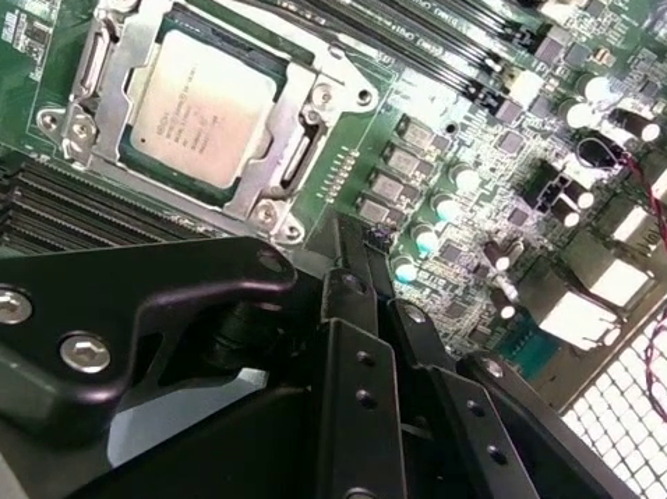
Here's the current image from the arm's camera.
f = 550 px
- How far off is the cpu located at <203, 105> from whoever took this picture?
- It's roughly 18.3cm from the lens.
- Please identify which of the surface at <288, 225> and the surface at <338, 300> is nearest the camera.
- Should be the surface at <338, 300>.
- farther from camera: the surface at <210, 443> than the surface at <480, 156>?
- no
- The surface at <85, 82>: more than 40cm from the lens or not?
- no
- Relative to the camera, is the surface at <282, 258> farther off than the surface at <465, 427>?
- yes
